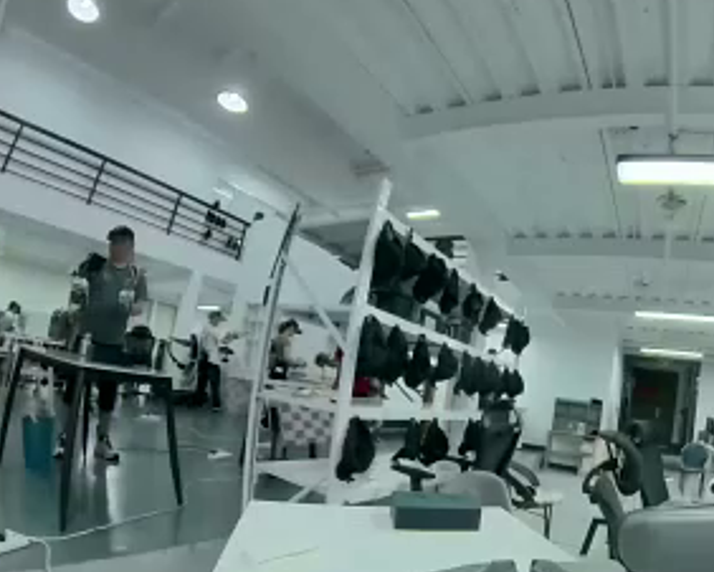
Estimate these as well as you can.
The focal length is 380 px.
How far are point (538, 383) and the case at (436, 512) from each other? approx. 4.34 m
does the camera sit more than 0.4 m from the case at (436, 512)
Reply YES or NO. YES
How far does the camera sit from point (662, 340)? approx. 3.74 m
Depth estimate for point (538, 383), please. approx. 4.60 m
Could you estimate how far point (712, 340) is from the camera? approx. 3.35 m
